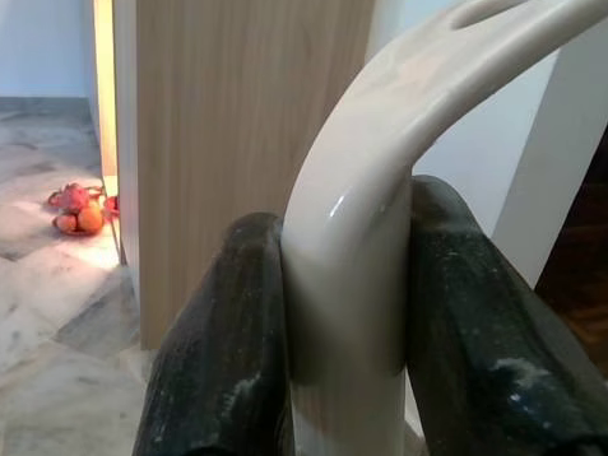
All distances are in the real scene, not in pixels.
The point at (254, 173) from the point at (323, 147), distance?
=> 93.6 centimeters
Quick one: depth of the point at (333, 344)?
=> 7.7 centimeters
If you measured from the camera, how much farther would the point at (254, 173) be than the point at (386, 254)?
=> 93.3 centimeters
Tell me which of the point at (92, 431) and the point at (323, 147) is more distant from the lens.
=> the point at (92, 431)
